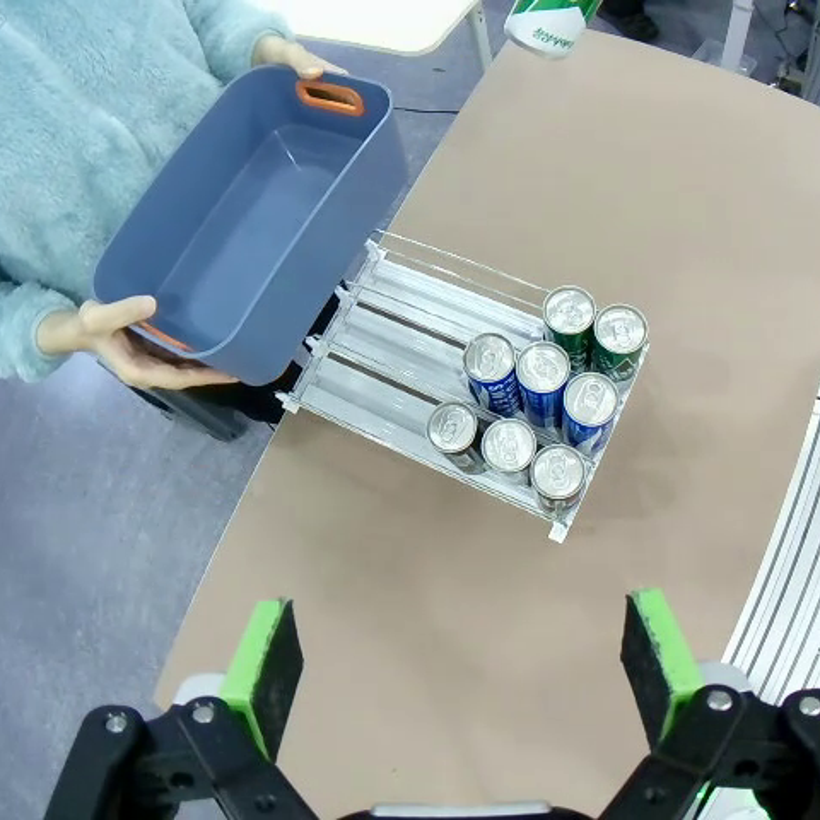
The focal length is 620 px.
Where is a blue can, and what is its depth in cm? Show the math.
Pixel: (487, 357)
Edge pixels: (469, 378), (514, 372)
Size in the image = √((514 − 469)² + (378 − 372)²) = 45 px
Actual size ≈ 4.4 cm
Distance from the camera = focal length × actual size ÷ size in the image = 620 × 4.4 ÷ 45 = 60.6 cm
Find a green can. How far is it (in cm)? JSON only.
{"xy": [620, 332], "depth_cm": 57.2}
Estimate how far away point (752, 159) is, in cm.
75.7
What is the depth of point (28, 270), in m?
0.53
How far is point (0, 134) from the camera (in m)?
0.41
